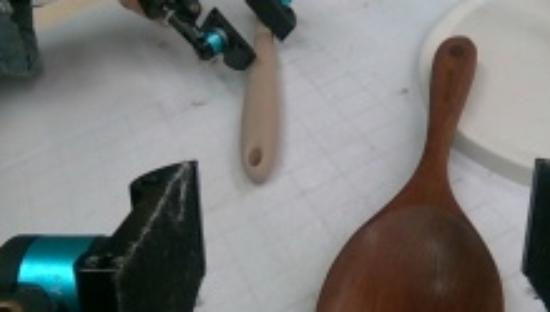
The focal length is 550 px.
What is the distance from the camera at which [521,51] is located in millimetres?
316

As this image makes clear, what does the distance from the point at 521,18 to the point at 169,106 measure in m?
0.236

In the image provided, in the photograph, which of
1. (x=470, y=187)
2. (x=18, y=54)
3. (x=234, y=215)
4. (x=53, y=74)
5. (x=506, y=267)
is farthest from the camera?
(x=53, y=74)

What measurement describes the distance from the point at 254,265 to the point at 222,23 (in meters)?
0.163

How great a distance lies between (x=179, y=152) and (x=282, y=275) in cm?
12.0

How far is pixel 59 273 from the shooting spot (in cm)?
7.6

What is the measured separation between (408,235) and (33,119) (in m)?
0.297

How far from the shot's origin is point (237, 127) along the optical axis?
0.344m

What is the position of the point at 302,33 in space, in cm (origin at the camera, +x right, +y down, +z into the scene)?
(2.1, -9.0, 40.7)

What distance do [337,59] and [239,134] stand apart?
0.090 m

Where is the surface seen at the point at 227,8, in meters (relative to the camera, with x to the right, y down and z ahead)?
(-0.039, -0.122, 0.464)

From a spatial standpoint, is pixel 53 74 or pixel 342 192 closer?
pixel 342 192

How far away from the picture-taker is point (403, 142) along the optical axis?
11.79 inches

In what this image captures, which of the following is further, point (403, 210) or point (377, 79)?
point (377, 79)

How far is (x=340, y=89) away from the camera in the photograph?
34.7 cm

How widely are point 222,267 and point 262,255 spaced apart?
0.020 m

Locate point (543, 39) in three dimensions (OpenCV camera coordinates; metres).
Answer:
(0.161, -0.070, 0.319)

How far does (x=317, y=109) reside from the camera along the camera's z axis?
33.8 centimetres

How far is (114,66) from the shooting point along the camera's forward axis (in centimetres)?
43.6

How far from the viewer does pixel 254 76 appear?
351mm

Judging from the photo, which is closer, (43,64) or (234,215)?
(234,215)

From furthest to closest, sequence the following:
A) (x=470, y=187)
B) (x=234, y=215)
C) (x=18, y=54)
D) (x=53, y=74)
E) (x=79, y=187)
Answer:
(x=53, y=74) → (x=18, y=54) → (x=79, y=187) → (x=234, y=215) → (x=470, y=187)

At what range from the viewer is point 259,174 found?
29.4 cm
